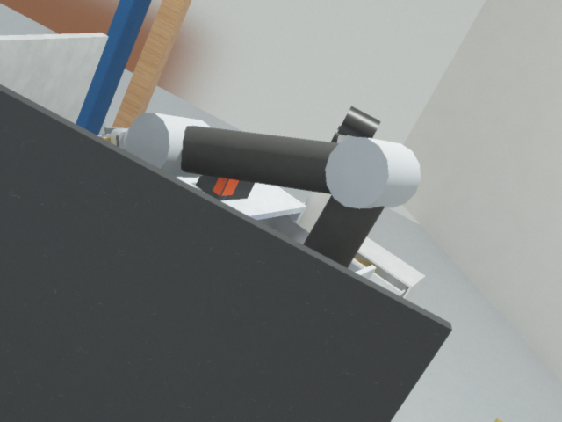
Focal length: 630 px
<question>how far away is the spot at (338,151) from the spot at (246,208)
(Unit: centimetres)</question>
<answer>54 centimetres</answer>
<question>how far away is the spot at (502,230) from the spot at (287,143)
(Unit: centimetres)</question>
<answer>448 centimetres</answer>
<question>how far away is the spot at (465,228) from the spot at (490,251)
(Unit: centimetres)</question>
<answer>40 centimetres</answer>
